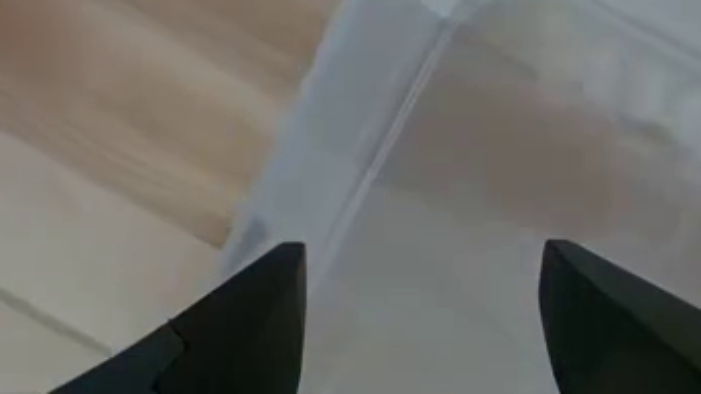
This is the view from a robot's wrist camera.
* **the surface at x=214, y=392 vs the surface at x=309, y=305 farther:** The surface at x=309, y=305.
* **the surface at x=206, y=19 depth from viewpoint:** 16 cm.
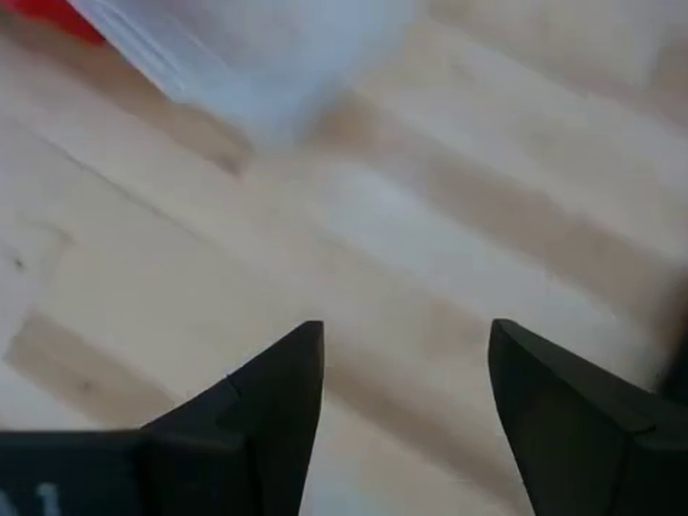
* **the surface at x=234, y=247 depth from viewpoint:** 30 cm.
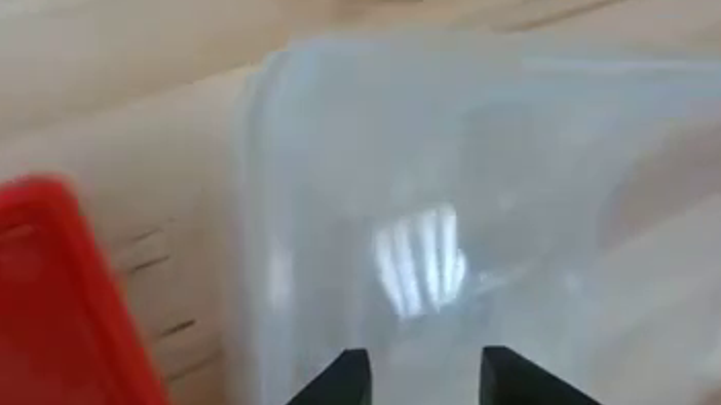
* **the surface at x=418, y=66 depth from viewpoint:** 27 cm.
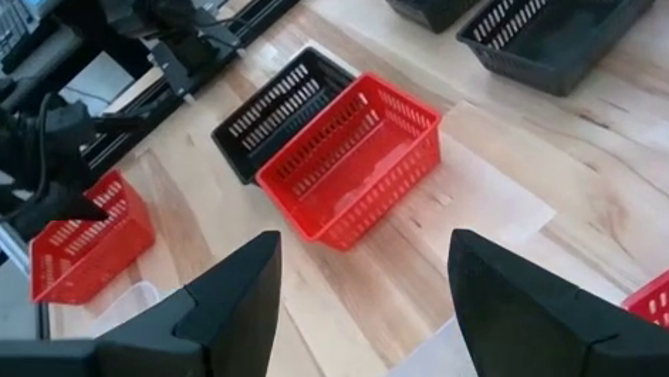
* **the surface at x=422, y=86 depth from viewpoint:** 49 cm.
